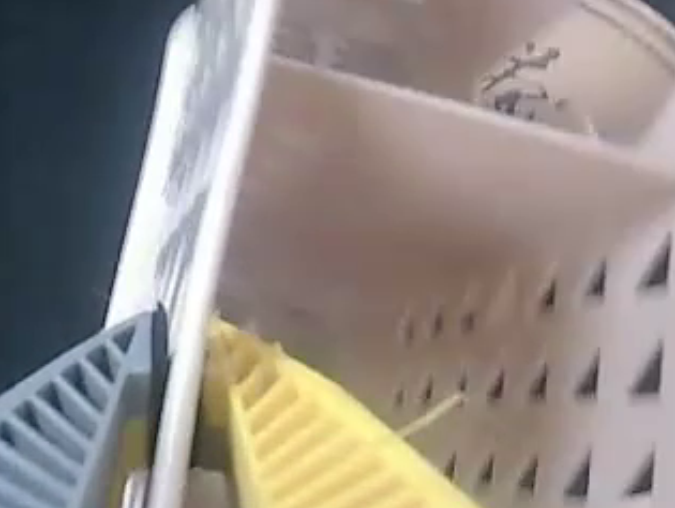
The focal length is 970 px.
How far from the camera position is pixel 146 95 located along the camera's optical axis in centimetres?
37.1

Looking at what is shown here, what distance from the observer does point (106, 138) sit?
1.205 ft

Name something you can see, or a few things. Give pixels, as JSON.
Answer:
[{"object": "basket", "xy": [504, 193]}]

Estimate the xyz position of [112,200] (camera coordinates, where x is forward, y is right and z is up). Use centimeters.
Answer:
(35.9, -8.4, 2.0)

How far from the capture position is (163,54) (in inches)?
14.78

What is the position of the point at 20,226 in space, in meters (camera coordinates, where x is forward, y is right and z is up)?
(0.359, -0.119, 0.010)

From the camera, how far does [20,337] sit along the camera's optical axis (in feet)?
1.136

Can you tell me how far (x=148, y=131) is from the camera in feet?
1.202

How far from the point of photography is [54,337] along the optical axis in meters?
0.345

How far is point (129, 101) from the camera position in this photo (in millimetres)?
371

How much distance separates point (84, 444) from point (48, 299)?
10.31 inches

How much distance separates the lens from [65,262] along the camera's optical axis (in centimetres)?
35.4
